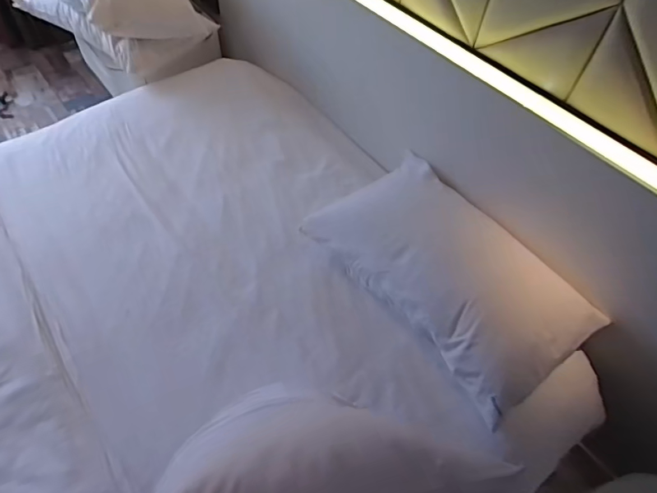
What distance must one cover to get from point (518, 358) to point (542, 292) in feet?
0.659

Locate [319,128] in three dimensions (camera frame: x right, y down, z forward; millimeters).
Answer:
(-35, -445, 1658)

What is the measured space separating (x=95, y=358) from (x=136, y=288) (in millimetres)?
217

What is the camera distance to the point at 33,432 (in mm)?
993

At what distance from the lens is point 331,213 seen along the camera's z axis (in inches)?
51.50

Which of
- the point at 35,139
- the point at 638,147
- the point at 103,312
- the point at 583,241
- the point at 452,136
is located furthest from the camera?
the point at 35,139

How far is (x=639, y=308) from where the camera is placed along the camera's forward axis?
1097 millimetres

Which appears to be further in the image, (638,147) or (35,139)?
(35,139)

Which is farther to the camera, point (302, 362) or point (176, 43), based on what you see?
point (176, 43)

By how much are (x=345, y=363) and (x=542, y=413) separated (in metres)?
0.641

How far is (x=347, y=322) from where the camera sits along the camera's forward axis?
1.187 m

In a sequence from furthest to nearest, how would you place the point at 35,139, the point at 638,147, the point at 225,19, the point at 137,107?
the point at 225,19 > the point at 137,107 > the point at 35,139 > the point at 638,147

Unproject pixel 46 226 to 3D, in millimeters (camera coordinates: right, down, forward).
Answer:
(-861, -61, 1352)

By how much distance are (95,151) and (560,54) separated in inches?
58.69

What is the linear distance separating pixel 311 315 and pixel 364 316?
0.491 feet

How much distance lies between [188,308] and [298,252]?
0.353 metres

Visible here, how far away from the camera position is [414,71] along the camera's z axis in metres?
1.335

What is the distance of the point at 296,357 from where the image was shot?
1.139 m

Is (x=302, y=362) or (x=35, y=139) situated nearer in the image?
(x=302, y=362)

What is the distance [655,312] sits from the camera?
106.7 centimetres

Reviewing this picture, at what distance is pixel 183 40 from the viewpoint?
1.868 metres

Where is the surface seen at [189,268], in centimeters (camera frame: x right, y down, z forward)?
(-40.3, 6.4, 128.0)

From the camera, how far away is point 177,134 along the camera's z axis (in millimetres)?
1672
